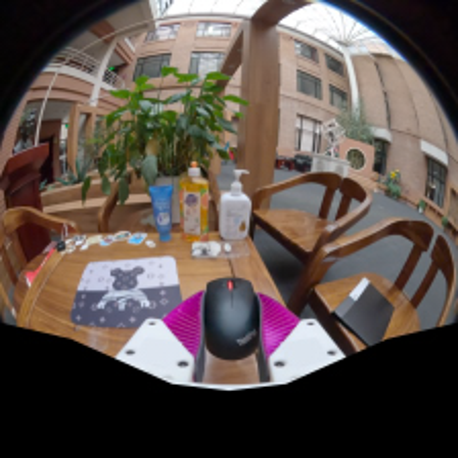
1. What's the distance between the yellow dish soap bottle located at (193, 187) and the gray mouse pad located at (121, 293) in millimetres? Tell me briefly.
Around 307mm, point to point.
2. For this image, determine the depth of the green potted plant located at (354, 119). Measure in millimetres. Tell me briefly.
The camera is 5121mm from the green potted plant located at (354, 119).
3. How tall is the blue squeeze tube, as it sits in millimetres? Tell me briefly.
It stands 149mm high.
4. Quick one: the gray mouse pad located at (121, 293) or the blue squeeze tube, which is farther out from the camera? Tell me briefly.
The farther one is the blue squeeze tube.
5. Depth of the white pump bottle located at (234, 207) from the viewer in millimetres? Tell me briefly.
It's 487mm away.
